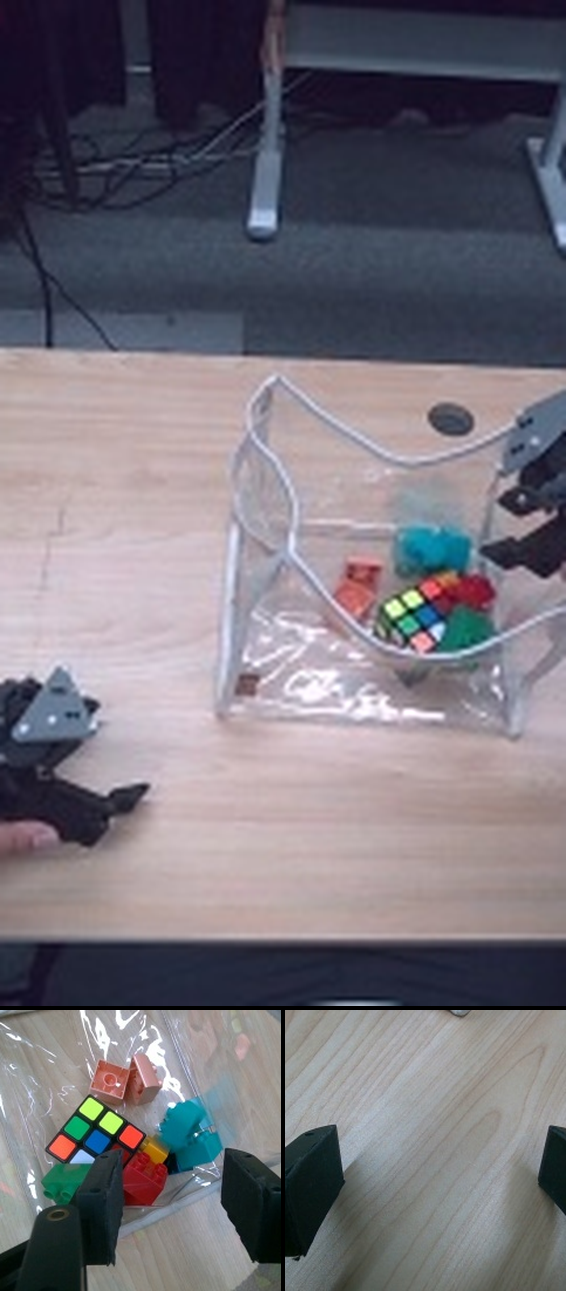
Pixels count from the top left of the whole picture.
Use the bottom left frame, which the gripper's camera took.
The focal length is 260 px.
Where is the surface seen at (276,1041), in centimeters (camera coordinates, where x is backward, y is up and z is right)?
(-30.7, 13.6, 16.9)

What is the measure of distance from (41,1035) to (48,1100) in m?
0.068

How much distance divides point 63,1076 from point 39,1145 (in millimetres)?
72

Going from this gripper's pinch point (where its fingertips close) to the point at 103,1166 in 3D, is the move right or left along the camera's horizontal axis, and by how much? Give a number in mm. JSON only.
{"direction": "left", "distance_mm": 27}

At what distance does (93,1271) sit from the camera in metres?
0.233

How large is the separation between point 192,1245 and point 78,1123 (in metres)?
0.163

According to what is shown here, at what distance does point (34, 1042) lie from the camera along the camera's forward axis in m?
0.255

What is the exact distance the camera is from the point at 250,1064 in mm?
295

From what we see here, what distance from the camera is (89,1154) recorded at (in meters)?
0.191

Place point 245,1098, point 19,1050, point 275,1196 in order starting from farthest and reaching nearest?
point 245,1098, point 19,1050, point 275,1196

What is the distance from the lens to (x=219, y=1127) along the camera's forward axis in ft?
0.904

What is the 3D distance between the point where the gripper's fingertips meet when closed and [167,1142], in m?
0.126

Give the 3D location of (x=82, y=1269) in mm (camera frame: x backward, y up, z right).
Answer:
(-53, -24, -12)

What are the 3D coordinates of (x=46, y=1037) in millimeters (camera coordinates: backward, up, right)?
(-258, 113, -94)

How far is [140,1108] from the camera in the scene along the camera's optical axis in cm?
26.3

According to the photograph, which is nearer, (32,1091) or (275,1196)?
(275,1196)

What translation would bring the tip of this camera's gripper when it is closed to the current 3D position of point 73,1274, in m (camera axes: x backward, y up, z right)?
(0.061, -0.018, -0.027)

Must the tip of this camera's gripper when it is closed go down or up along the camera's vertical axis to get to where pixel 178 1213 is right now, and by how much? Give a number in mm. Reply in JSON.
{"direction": "down", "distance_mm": 56}

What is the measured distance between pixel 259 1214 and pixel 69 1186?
12.5cm

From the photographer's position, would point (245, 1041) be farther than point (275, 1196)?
Yes

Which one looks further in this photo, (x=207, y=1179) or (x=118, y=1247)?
(x=207, y=1179)

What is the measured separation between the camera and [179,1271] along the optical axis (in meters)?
0.246

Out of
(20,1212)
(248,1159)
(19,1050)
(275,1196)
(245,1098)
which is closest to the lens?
(275,1196)

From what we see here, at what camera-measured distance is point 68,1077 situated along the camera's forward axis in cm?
25.6

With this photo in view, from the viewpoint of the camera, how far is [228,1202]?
9.5 centimetres

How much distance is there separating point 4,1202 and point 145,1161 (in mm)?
136

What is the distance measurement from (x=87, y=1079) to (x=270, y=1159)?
0.712ft
